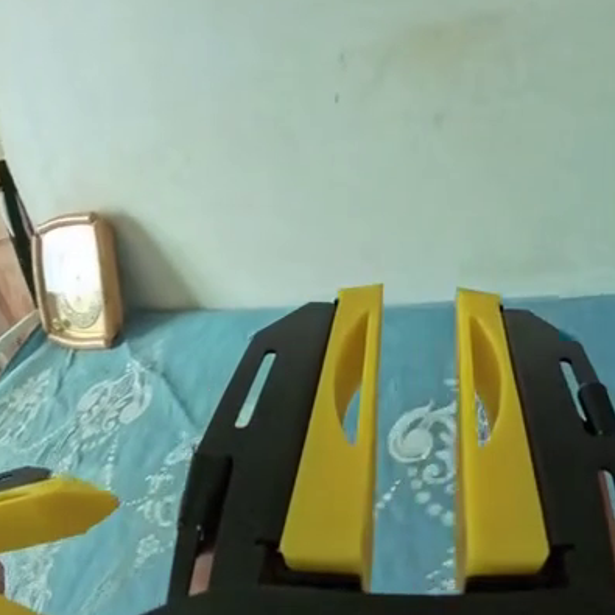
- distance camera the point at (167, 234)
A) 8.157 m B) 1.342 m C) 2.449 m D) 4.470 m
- B
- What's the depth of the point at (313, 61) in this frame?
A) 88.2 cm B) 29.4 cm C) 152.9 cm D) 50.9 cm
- A
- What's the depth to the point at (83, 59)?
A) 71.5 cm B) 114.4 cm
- B
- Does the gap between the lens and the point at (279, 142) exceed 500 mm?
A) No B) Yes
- B
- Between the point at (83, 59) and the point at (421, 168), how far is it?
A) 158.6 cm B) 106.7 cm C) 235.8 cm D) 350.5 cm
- B
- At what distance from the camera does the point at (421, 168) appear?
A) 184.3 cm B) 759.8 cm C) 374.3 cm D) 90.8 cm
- D
